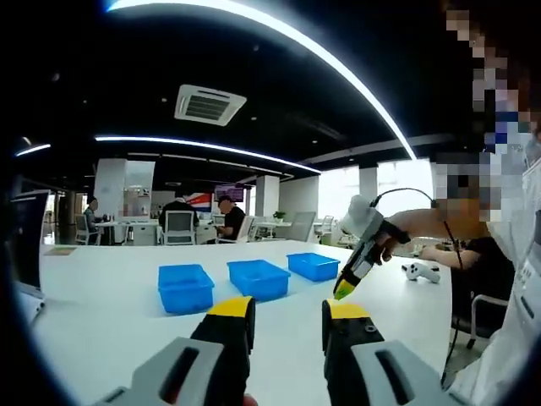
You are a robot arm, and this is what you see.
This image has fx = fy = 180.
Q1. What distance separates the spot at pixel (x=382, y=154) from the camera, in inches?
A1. 148.4 in.

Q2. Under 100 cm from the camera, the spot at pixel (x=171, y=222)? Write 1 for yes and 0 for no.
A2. 0

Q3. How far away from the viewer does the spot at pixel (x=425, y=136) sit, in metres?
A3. 2.562 m.

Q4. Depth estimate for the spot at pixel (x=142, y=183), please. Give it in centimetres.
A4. 282.9 cm.

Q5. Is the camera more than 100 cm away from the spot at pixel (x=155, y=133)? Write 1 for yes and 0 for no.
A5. 1

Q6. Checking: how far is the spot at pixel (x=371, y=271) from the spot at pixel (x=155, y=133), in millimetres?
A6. 3964 mm.

